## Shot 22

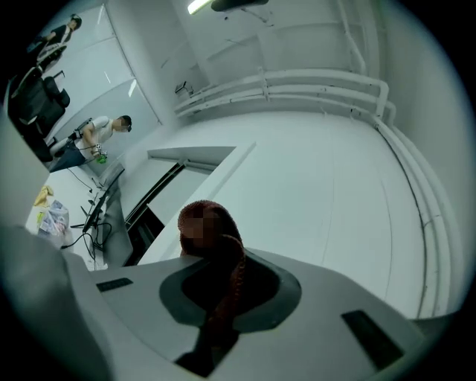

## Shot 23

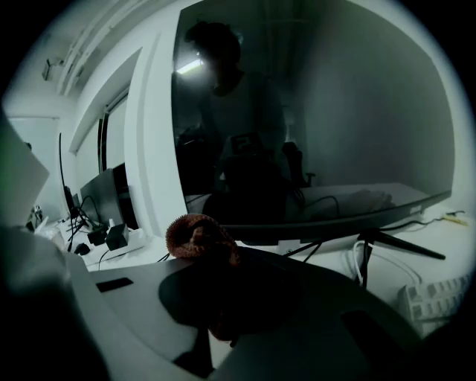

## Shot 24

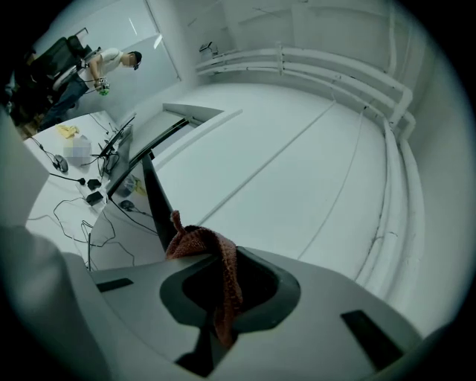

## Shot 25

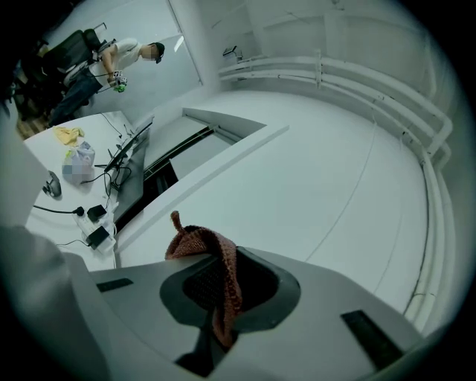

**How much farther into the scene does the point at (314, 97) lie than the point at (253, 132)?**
19.7 cm

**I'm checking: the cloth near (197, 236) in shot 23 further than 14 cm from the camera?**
No

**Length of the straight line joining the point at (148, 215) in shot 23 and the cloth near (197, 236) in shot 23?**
42.7 cm

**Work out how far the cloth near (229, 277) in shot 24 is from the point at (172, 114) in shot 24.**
227.7 cm

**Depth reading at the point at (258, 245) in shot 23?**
20.4 cm

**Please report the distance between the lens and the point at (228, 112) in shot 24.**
73.4 cm

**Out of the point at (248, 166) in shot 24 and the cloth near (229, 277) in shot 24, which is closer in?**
The cloth near (229, 277) in shot 24

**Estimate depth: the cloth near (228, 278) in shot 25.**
8.8 cm

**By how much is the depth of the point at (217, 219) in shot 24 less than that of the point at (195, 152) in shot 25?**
63.0 cm

